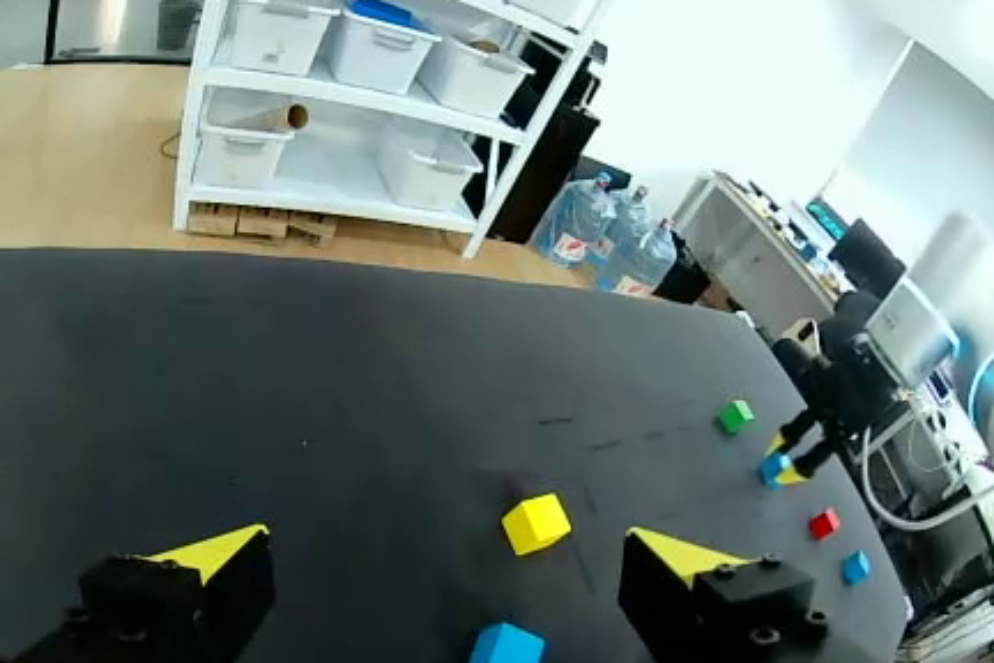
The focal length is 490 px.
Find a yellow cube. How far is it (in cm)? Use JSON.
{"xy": [539, 521], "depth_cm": 30.2}
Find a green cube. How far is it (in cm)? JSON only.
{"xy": [737, 415], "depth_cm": 51.7}
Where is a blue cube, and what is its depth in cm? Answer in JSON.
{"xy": [507, 652], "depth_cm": 23.2}
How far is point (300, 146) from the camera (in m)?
1.631
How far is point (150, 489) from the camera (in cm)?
23.7
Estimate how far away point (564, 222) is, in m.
2.043
